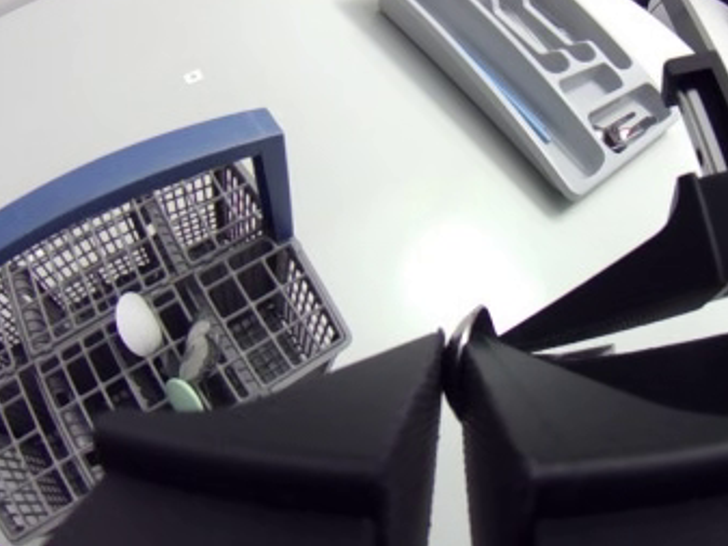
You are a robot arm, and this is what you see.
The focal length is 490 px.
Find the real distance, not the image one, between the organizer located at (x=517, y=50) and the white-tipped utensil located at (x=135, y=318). ~47.8 centimeters
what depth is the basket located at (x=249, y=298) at ~25.1 centimeters
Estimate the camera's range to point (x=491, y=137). ~48.4 centimeters
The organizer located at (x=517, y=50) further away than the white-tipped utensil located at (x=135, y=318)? yes
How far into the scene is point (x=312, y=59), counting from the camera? ~48.4 centimeters
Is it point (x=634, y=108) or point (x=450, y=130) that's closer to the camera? point (x=450, y=130)
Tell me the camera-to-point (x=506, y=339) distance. ~13.0 centimeters
